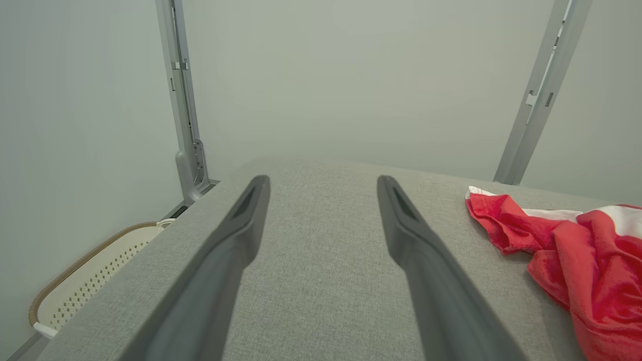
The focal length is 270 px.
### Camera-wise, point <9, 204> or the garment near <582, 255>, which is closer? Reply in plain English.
Looking at point <9, 204> and the garment near <582, 255>, the camera sits closer to the garment near <582, 255>.

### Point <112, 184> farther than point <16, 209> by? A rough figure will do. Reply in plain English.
The distance from the camera to point <112, 184> exceeds that to point <16, 209> by 18 cm.

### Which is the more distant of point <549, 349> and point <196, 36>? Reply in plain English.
Of point <549, 349> and point <196, 36>, the more distant from the viewpoint is point <196, 36>.

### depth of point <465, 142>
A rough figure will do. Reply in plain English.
The estimated depth of point <465, 142> from the camera is 76 cm.

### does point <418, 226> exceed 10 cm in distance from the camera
No

